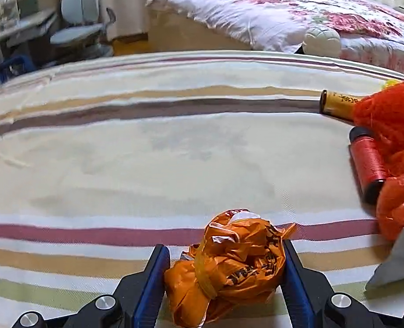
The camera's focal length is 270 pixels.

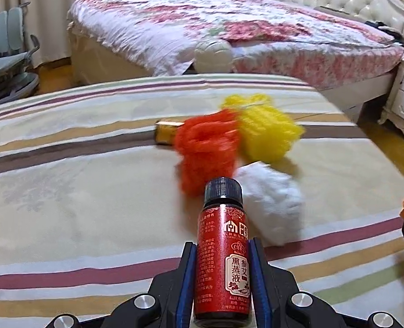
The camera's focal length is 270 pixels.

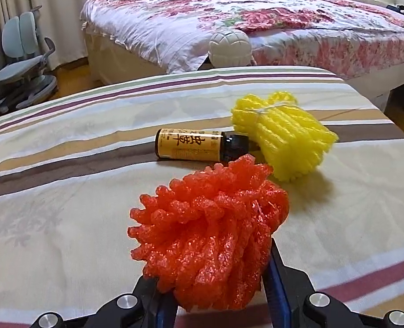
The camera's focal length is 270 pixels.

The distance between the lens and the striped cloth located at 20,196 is 19.7 centimetres.
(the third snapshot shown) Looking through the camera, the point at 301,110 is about 18.0 centimetres away.
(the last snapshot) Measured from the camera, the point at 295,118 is 17.6 centimetres away.
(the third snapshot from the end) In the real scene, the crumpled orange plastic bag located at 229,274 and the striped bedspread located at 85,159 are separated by 15.4 centimetres, point to point.
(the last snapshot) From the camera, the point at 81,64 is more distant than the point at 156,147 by 225.0 centimetres.
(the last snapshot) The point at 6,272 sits 14.0 centimetres from the camera.
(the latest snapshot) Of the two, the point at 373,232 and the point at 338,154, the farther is the point at 338,154.
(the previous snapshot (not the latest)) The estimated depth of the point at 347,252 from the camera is 16.6 centimetres.
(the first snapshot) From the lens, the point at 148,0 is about 180.8 centimetres away.
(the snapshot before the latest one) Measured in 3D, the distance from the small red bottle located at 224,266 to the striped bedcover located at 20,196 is 19.8 centimetres.
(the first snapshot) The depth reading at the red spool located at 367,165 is 15.9 centimetres.
